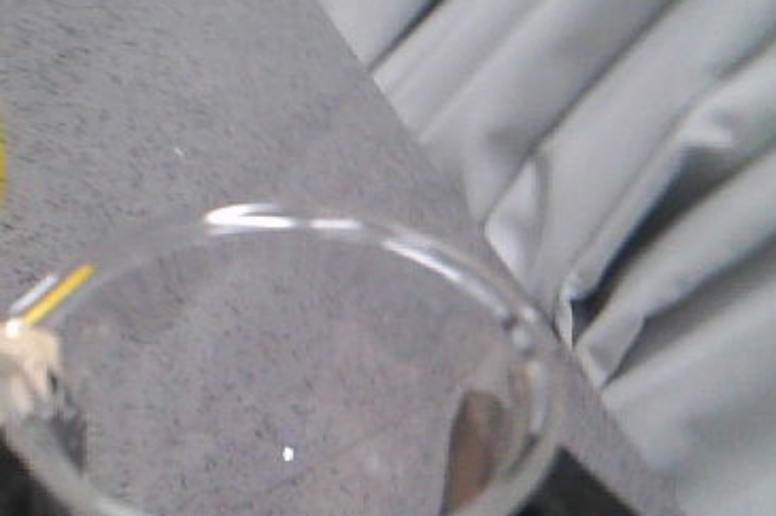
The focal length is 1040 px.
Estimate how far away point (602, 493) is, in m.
0.092
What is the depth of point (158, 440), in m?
0.121
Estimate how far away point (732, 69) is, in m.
0.488
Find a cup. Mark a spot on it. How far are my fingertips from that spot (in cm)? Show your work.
Where the fingertips would meet: at (285, 467), depth ≈ 11.7 cm
Cup: at (283, 419), depth ≈ 12.1 cm
Forward = object depth - fingertip depth = 12.1 - 11.7 = 0.4 cm
Right of the fingertips ≈ 0.0 cm
Down from the fingertips ≈ -0.5 cm
Distance = √(forward² + right² + down²) = √(0.4² + 0.0² + (-0.5)²) = 0.6 cm
